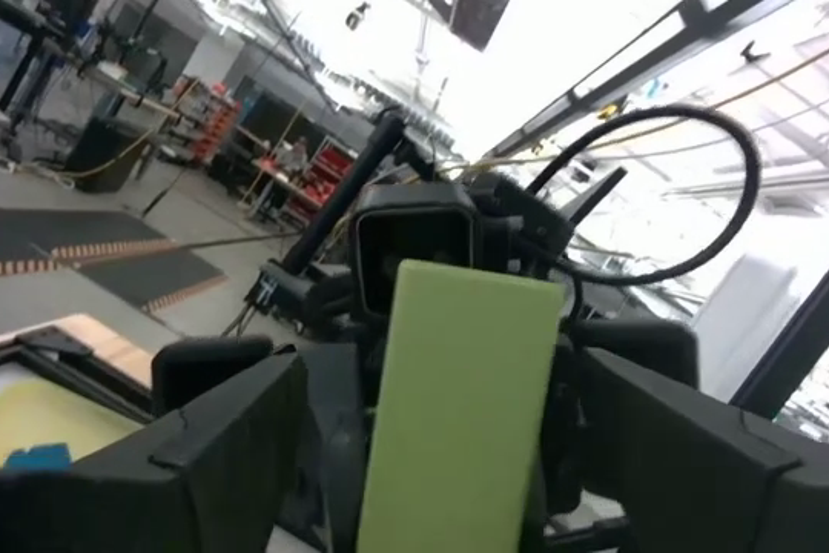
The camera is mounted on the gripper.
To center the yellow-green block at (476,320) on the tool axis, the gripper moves 3 mm to the right and 20 mm up.
